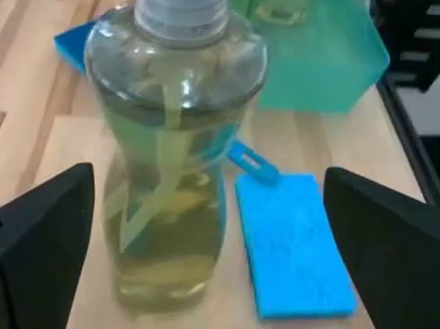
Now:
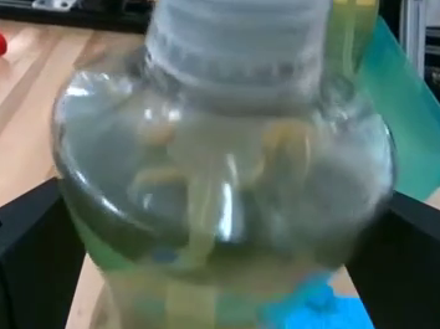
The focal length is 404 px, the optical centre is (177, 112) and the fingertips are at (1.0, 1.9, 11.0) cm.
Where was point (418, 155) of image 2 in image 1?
[352, 65]
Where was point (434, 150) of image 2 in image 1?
[365, 61]
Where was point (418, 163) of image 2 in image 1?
[350, 71]
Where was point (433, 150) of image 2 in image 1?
[364, 61]
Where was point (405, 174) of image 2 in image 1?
[340, 81]
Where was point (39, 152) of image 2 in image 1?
[38, 78]
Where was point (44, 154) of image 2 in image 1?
[43, 80]
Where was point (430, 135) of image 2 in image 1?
[363, 49]
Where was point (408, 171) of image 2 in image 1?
[342, 79]
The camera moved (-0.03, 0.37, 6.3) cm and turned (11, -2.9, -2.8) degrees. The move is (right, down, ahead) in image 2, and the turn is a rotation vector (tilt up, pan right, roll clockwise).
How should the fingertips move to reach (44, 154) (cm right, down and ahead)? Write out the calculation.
In image 1: (43, 80)
Lens distortion: small
Without the rotation = (43, 80) rotated by (-11, 2.9, 2.8) degrees = (65, 152)
Disparity in x = 65 - 44 = 21 px
Pixels from centre = 65 - 177 = -112 px
Depth = (focal length × move right - pixels from centre × move ahead) / disparity = (404 × (-0.03) - (-112) × 6.3) / 21 = (-12.12 - (-705.6)) / 21 = 693.48 / 21 = 33.0 cm
Right of the camera = (x - centre x) × depth / focal length = (44 - 177) × 33.0 / 404 = -10.9 cm
Down from the camera = (y - centre y) × depth / focal length = (154 - 112) × 33.0 / 404 = 3.4 cm
From the fingertips = (right, down, depth) - fingertips = (-10.9, 3.4, 33.0) - (1.0, 1.9, 11.0) = (-11.9, 1.5, 22.0) cm
Would the fingertips close on that exact spot? no
